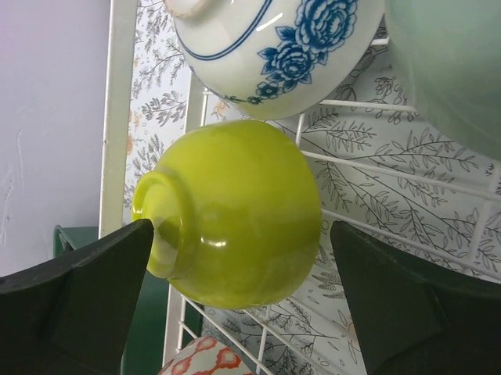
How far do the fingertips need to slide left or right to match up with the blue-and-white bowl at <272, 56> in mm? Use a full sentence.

Taken left-right from the claw, the blue-and-white bowl at <272, 56> is located 12 mm right.

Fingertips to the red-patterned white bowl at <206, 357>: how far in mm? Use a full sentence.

Measured from the fingertips, the red-patterned white bowl at <206, 357> is 106 mm away.

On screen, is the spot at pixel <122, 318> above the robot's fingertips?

No.

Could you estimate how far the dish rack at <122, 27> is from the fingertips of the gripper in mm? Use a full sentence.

From the end effector fingertips to the dish rack at <122, 27> it is 130 mm.

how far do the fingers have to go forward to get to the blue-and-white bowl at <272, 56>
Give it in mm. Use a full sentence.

The approach depth from the fingertips to the blue-and-white bowl at <272, 56> is about 39 mm.

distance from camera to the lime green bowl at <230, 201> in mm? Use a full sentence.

The range from the camera to the lime green bowl at <230, 201> is 132 mm.

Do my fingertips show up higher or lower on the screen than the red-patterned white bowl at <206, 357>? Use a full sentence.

In the picture, the fingertips appear higher than the red-patterned white bowl at <206, 357>.

